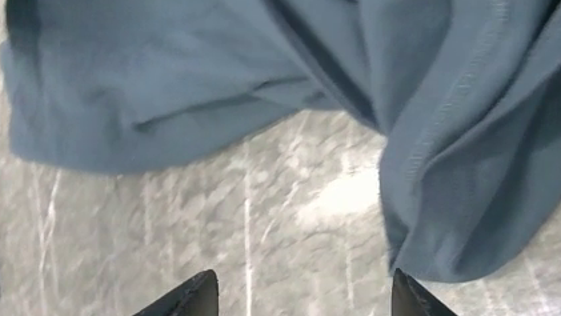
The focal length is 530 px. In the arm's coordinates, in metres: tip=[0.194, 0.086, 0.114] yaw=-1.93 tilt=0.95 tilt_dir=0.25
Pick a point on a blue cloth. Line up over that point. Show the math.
Blue cloth: at (484, 32)
Spot straight below the gripper: (424, 247)
Gap right in the picture ~ 0.029 m
Gap up in the picture ~ 0.074 m
Picture right, in the arm's axes = (cos(yaw), sin(yaw)) = (cos(-1.93), sin(-1.93)) = (-0.352, -0.936)
Picture up, in the arm's axes = (-sin(yaw), cos(yaw)) = (0.936, -0.352)
Move = gap right * picture right + gap up * picture up = 0.029 * (-0.352, -0.936) + 0.074 * (0.936, -0.352) = (0.059, -0.053) m
Goal = tip + move = (0.194, 0.086) + (0.059, -0.053) = (0.253, 0.033) m
Distance to move = sqrt(0.059**2 + (-0.053)**2) = 0.079 m
Lined up before the move (within 0.02 m)? 0.079 >= 0.02, so no
